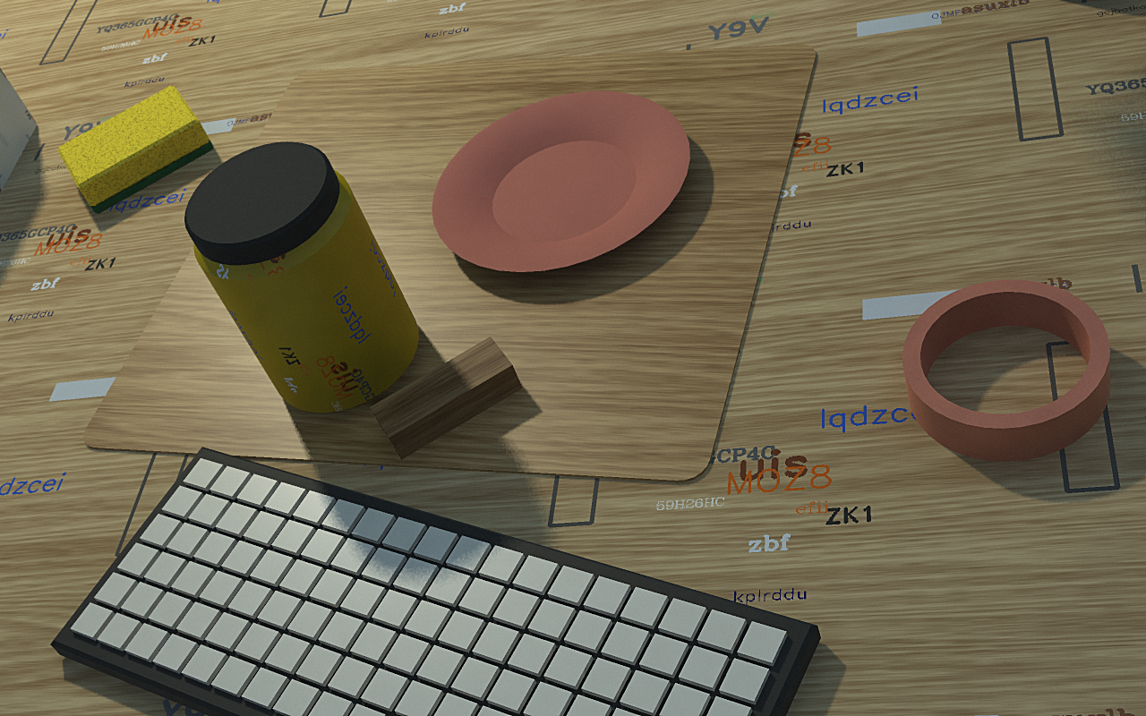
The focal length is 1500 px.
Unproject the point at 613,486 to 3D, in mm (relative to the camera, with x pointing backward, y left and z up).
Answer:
(-735, -20, -63)

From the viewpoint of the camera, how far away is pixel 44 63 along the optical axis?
117.4cm

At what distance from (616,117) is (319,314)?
24.8 cm

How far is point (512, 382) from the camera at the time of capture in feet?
2.585

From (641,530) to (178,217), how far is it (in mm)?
436

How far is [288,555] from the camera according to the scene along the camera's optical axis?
2.434ft

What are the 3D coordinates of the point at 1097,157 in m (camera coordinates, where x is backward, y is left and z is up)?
(-0.798, -0.278, 0.106)

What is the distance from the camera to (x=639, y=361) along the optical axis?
78.4 centimetres

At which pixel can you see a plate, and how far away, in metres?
(560,181), 0.895 metres

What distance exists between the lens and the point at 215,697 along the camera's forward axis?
69.5cm

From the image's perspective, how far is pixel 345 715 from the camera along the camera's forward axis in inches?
26.26

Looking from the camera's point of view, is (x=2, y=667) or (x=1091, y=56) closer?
(x=2, y=667)

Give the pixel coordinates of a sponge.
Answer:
(134, 149)

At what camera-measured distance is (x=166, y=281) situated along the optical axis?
94.2cm

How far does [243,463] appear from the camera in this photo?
2.605 ft

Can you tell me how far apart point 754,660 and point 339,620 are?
0.650 ft

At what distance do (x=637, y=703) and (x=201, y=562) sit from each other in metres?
0.250

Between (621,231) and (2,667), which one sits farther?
(621,231)

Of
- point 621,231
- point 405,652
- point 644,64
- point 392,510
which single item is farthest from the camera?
point 644,64
